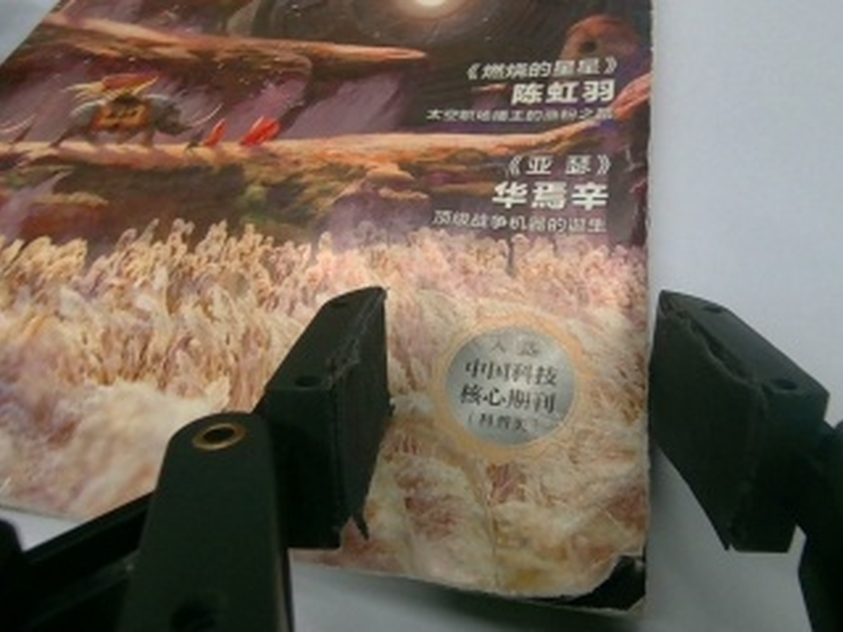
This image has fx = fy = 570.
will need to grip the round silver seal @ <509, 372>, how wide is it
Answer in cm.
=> 2
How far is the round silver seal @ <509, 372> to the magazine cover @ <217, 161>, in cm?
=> 8
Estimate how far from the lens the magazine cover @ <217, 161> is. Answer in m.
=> 0.13
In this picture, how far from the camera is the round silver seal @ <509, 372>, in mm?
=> 94
